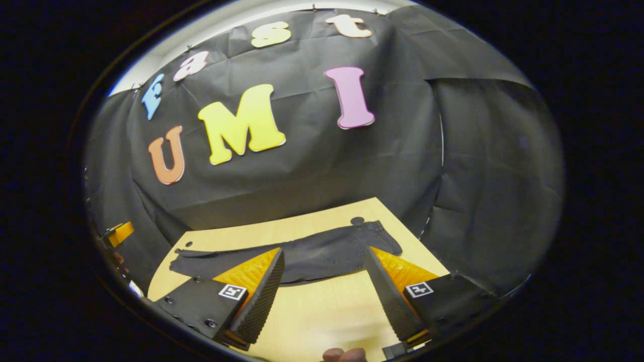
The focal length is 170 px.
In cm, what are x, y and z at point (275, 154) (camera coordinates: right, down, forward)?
(-17.8, -13.2, 57.1)

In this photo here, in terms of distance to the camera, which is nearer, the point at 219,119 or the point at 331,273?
the point at 331,273

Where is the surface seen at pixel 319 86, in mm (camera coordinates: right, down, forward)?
(-16, -426, 504)

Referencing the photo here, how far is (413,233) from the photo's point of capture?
899mm

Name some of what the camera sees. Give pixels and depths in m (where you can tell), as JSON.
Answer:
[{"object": "dark jeans", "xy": [302, 254], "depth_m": 0.460}, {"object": "wooden table", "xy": [322, 311]}]

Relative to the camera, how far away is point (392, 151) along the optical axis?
64.9 cm

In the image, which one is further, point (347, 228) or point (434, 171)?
point (434, 171)

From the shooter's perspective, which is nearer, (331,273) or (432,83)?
(331,273)

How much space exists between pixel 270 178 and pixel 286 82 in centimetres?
43.6

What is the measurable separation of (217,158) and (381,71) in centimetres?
81.9

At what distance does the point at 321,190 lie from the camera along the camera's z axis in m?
0.668

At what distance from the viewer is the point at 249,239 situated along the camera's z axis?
1.915 feet

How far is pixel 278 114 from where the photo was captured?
1.721ft

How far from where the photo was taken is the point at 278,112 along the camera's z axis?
1.710ft

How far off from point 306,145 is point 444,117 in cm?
70.2

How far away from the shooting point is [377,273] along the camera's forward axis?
3.92 inches

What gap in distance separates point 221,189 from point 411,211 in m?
0.951

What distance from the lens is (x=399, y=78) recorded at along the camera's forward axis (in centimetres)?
51.7
